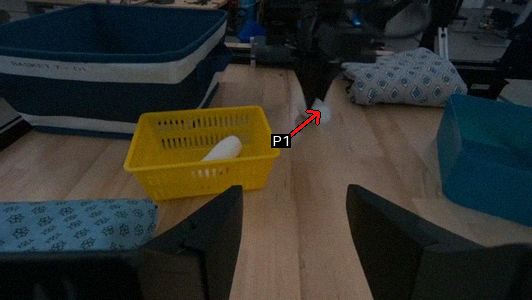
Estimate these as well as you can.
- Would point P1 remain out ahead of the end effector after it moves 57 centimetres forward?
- No.
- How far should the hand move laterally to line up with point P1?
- Right: 6.7 centimetres.
